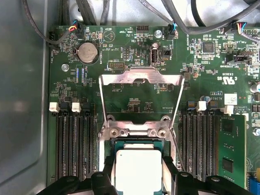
Identify the one closer to the camera: the green memory stick at (233,151) or pixel (257,68). Reply in plain English.

The green memory stick at (233,151), by the look of it.

In this picture, how far from the camera is pixel (144,83)? Reply in plain English.

About 16.5 cm from the camera.

What's the z-distance of pixel (254,55) from the camera? Reply in plain English.

Roughly 16.7 cm from the viewpoint.

What distance separates pixel (54,73) from the camera? Reply in plain English.

I'd estimate 16.5 cm.

how far is it the green memory stick at (233,151) to pixel (257,68)
Reply in plain English.

Approximately 9.0 cm.

Depth to pixel (174,159), please. Reply in plain English.

16.0 cm.

Depth to pixel (247,73), please. Reply in plain English.

It's about 16.6 cm away.

At what distance from the camera does pixel (90,47) appear? Reply in plain English.

I'd say 16.0 cm.

